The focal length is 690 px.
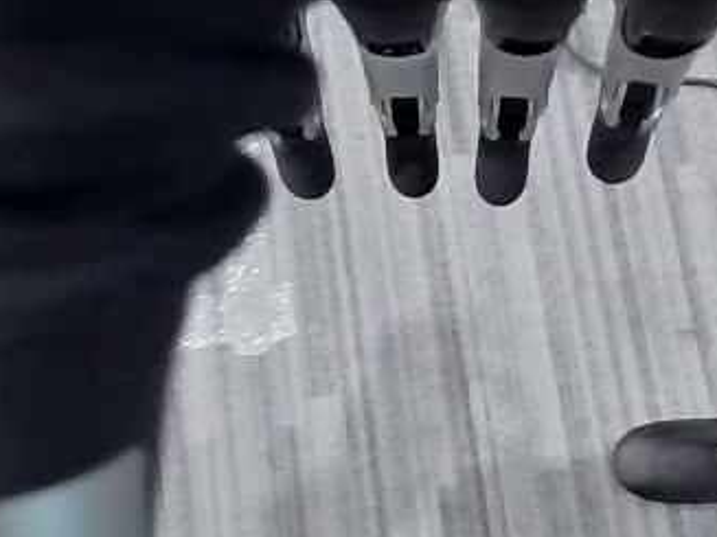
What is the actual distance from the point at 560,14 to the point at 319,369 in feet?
1.939

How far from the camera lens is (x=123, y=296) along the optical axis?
7.6cm

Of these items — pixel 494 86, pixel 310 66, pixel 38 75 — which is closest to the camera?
pixel 38 75

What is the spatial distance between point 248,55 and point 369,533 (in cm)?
65.2

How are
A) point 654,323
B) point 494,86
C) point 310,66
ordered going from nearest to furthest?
point 310,66 < point 494,86 < point 654,323

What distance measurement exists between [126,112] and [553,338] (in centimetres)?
59.7

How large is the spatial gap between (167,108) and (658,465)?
59.3 centimetres

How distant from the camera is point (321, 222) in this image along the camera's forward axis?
690 millimetres

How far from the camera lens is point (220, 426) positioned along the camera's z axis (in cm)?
72.0

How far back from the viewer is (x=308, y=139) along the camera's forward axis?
0.565ft

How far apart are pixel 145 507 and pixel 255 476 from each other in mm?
631

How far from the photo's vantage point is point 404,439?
655 millimetres

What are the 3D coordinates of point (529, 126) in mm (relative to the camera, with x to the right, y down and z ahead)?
(42, -35, 167)

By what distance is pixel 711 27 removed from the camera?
11.3 centimetres

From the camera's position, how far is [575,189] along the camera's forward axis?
63.8cm

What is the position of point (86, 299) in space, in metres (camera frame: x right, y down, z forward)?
(-0.027, 0.003, 0.074)

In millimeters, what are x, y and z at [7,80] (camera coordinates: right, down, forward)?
(-27, -15, 58)

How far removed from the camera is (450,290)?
0.648m

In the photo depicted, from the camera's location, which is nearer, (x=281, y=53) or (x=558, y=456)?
(x=281, y=53)

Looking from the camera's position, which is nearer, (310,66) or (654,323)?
(310,66)

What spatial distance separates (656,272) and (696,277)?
35 mm

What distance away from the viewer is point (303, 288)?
69.4 cm
